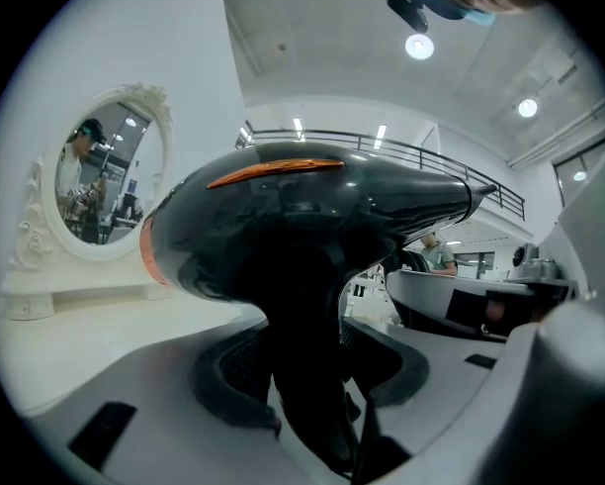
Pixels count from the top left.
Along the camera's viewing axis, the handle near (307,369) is 0.07 metres out.
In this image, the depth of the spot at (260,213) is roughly 0.06 metres.
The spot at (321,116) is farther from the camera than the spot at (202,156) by 2.44 metres.
